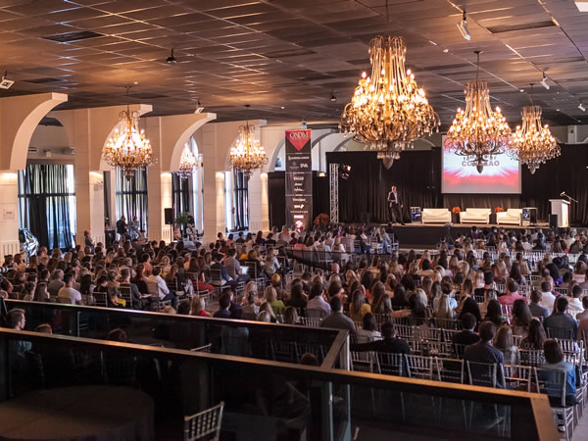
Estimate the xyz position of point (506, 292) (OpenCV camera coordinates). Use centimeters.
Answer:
(312, 106, 987)

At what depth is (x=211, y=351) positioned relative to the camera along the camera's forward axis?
17.1 feet

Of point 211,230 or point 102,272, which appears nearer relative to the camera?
point 102,272

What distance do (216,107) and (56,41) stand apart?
9.59m

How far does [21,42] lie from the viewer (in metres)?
10.5

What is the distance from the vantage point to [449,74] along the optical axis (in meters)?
14.3

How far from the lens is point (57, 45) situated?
10728mm

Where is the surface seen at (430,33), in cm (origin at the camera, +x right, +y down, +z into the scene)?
(207, -282, 1017)

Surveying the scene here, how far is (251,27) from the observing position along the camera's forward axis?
31.9ft

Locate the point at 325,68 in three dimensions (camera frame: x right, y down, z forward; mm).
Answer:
(628, -3001, 13315)

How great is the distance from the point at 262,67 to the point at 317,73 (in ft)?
4.75

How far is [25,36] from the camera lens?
1006cm

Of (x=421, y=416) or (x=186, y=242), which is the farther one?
(x=186, y=242)

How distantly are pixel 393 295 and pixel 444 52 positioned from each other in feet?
14.9

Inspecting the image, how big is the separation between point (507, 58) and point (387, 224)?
46.4 ft

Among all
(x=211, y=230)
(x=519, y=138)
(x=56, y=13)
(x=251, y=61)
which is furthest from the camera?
(x=211, y=230)

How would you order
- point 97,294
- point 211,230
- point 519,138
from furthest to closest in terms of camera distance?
point 211,230 > point 519,138 > point 97,294

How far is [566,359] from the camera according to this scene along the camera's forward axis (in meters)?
7.21

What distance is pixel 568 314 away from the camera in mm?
8291

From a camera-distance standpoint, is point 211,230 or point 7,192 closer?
point 7,192

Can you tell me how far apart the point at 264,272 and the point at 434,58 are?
5.77 m

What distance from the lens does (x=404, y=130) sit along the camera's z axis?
7.13 meters

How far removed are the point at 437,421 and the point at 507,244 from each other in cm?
1434
